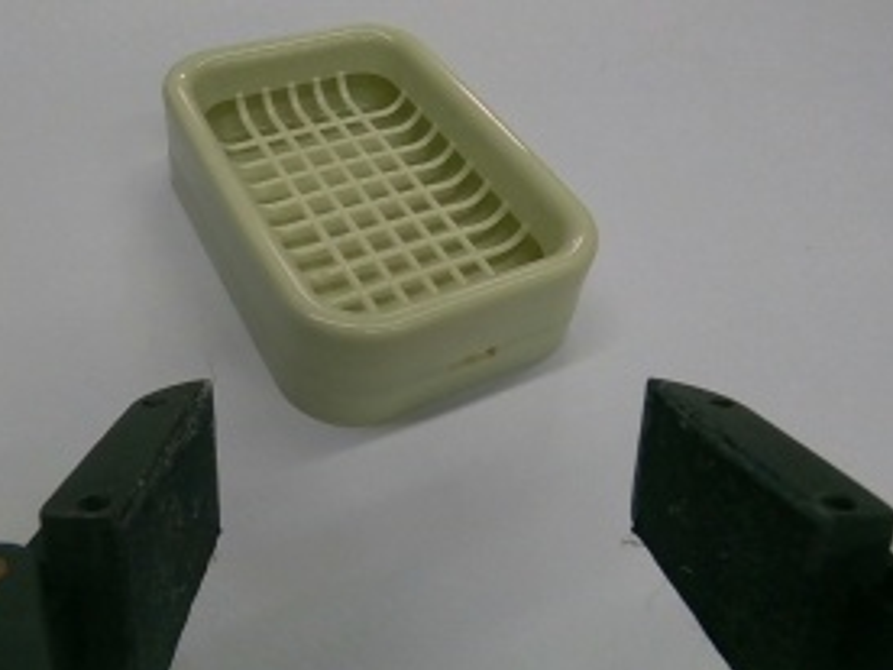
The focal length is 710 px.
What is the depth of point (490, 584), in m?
0.15
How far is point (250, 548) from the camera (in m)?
0.15
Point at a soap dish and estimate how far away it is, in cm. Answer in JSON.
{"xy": [396, 234], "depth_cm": 19.0}
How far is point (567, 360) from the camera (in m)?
0.19
